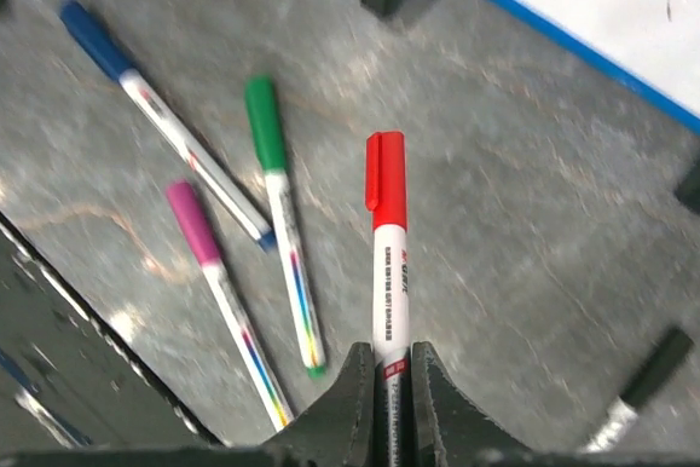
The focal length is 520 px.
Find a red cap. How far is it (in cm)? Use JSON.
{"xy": [385, 144], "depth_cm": 17.5}
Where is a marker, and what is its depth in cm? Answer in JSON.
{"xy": [82, 24], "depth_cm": 23.3}
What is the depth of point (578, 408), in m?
0.251
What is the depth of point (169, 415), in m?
0.284
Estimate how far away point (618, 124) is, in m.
0.219
